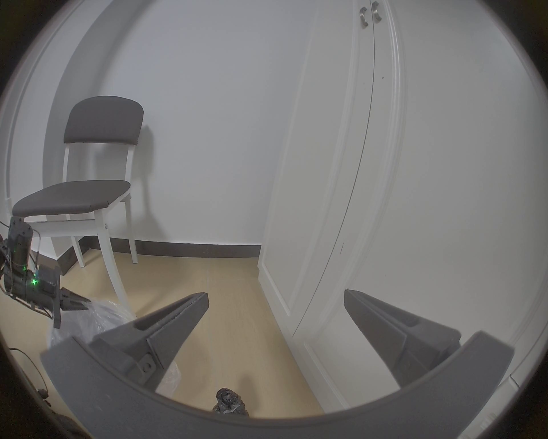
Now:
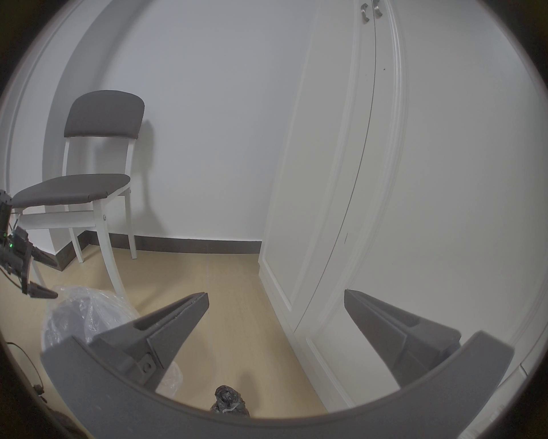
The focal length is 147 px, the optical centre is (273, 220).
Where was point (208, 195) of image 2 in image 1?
[208, 200]
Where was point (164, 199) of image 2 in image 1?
[164, 204]
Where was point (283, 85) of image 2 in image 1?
[282, 89]
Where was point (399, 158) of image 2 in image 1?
[395, 170]
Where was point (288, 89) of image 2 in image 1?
[287, 94]
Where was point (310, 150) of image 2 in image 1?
[308, 157]
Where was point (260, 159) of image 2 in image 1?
[259, 164]
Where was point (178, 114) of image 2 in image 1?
[177, 119]
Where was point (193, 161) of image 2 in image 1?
[193, 166]
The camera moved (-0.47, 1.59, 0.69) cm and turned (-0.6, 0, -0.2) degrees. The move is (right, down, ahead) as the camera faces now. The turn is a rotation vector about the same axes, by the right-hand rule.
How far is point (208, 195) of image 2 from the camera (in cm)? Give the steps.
In image 1: (208, 200)
Lens distortion: small
With the camera's turn undone = (208, 200) rotated by (0.6, 0, 0.2) degrees = (208, 198)
Disparity in y = 198 − 195 = 3 px, too small to triangulate
Estimated depth ≈ 72.7 cm
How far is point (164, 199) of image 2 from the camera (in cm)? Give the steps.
In image 1: (164, 204)
Lens distortion: too large to triangulate
Estimated depth ≈ 64.6 cm
